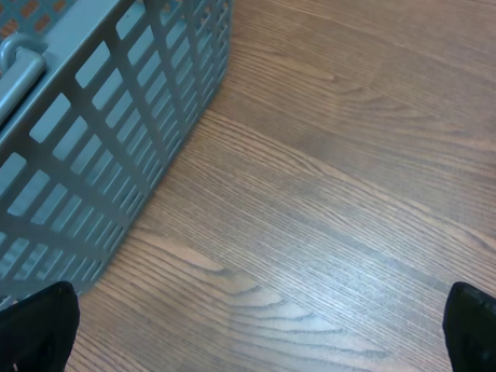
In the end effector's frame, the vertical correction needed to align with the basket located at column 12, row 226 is 3 centimeters down.
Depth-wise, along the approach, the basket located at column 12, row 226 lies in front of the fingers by 8 centimeters.
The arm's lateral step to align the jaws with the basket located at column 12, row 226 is 13 centimeters to the left.
